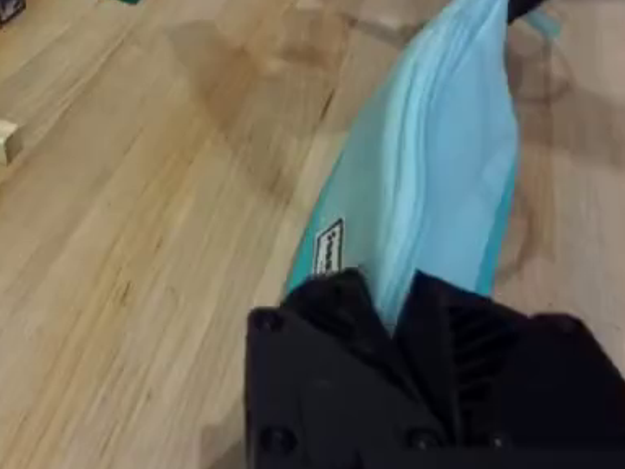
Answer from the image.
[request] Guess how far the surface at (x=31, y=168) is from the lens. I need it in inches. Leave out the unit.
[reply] 11.4
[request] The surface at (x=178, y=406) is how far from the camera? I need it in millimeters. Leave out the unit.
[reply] 229
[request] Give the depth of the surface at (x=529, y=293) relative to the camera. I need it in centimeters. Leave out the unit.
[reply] 30.1
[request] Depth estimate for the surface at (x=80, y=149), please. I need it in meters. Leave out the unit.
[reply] 0.303
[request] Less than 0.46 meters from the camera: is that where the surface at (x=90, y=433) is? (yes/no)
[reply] yes
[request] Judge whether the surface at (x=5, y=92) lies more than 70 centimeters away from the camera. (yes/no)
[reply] no
